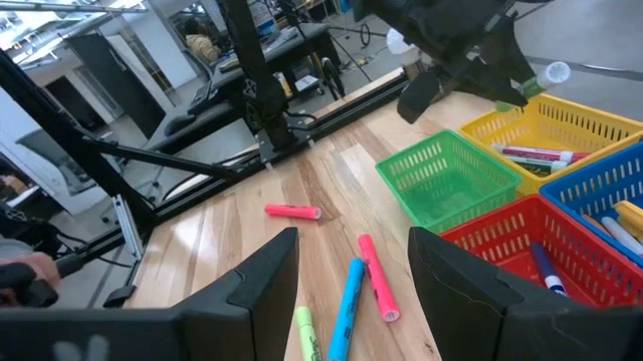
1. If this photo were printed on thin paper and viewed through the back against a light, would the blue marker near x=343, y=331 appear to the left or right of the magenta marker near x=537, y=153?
right
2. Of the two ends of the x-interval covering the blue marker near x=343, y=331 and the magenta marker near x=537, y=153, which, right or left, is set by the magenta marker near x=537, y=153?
right
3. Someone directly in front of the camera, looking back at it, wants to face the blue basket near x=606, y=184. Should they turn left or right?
left
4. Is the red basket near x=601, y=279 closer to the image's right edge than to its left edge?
yes
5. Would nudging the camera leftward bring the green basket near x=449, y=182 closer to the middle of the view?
no
